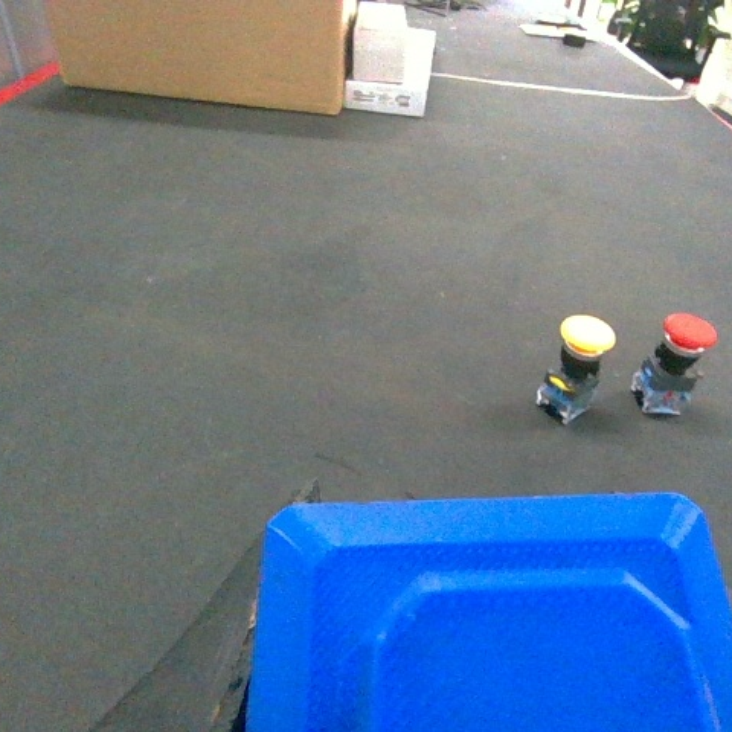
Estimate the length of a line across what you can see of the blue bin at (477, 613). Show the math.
Real span ~ 4.9 cm
Edges: (260, 613), (731, 613)
Apparent span = 731 - 260 = 471 px
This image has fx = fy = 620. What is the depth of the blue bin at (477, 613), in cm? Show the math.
Distance = focal length * real span / apparent span = 620 * 4.9 / 471 = 6.5 cm
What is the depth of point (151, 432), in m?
0.440
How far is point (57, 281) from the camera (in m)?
0.581
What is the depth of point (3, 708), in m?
0.293
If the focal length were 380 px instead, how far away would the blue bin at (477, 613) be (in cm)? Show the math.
Distance = focal length * real span / apparent span = 380 * 4.9 / 471 = 4.0 cm
